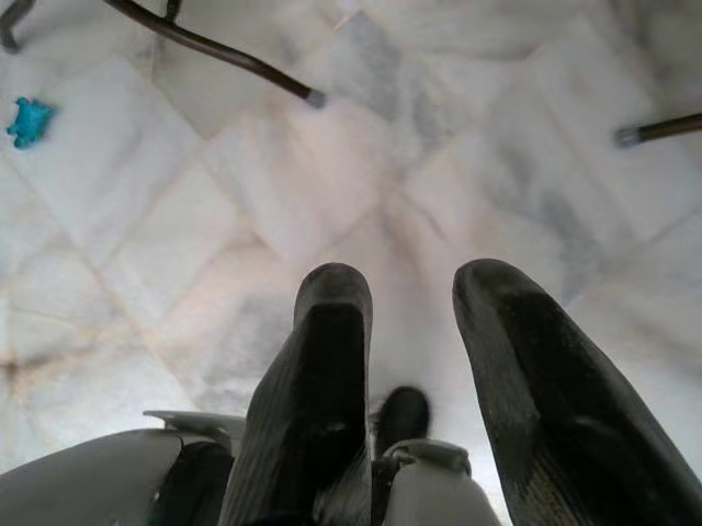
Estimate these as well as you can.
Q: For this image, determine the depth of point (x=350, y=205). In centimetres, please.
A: 64.8 cm
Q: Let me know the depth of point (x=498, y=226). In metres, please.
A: 0.613 m
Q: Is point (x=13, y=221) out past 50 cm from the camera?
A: Yes
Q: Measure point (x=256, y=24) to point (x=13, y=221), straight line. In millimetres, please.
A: 527 mm
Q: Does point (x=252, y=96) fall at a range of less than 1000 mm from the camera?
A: Yes
